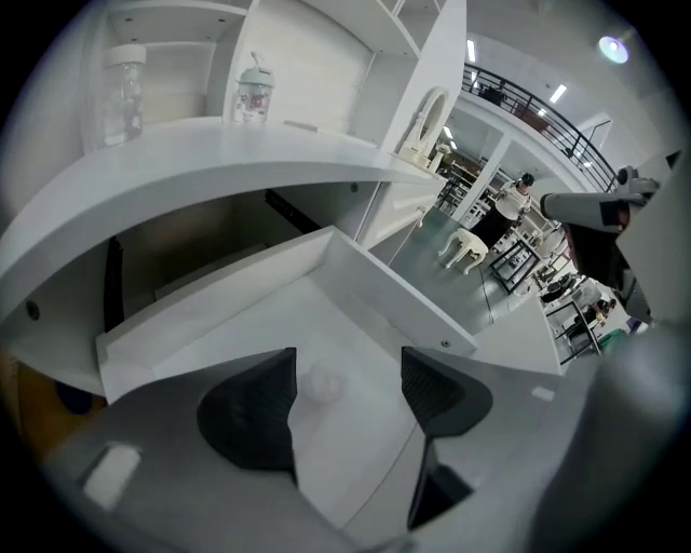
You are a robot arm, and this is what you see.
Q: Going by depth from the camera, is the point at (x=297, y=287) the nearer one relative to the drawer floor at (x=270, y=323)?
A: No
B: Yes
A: A: No
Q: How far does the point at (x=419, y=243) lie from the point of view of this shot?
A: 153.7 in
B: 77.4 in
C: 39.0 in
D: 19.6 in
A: B: 77.4 in
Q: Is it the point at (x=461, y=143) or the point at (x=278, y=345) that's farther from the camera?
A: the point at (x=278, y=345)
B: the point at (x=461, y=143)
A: B: the point at (x=461, y=143)
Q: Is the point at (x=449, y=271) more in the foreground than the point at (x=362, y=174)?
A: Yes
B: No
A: B: No
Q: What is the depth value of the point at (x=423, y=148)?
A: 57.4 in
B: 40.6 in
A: A: 57.4 in
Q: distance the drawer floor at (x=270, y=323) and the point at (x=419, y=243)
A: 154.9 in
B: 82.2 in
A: B: 82.2 in
